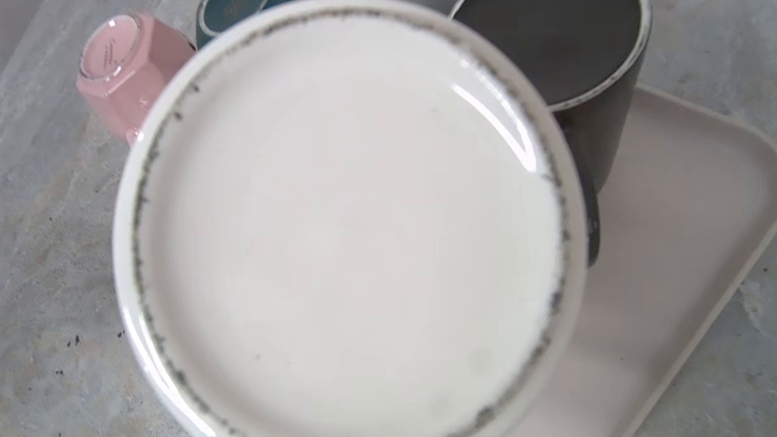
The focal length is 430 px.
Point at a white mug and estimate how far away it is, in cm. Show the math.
Pixel: (343, 237)
Edges: (141, 131), (554, 362)
Size in the image = √((554 - 141)² + (362 - 131)²) = 473 px
Physical size ≈ 6.4 cm
Depth = focal length · physical size / size in the image = 430 · 6.4 / 473 = 5.8 cm
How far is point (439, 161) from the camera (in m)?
0.06
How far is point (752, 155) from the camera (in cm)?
21.6
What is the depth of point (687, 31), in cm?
25.6
